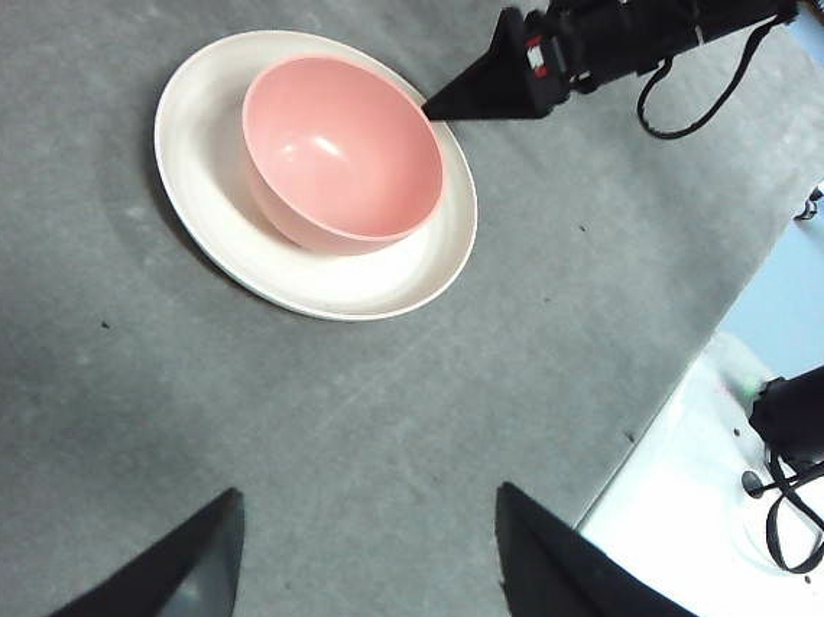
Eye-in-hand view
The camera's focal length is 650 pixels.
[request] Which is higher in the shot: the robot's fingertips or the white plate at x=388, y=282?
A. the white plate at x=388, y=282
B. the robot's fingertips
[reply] A.
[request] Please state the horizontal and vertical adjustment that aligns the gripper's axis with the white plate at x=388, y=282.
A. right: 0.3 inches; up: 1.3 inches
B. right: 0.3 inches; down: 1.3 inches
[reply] B.
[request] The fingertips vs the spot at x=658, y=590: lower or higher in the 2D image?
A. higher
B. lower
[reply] A.
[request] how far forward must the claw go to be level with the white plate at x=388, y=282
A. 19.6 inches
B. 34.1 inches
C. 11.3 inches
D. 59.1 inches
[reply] C.
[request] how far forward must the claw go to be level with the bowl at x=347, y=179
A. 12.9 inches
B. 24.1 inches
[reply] A.
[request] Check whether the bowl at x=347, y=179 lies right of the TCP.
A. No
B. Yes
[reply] A.
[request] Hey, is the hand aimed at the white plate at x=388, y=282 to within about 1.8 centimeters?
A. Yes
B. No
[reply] B.
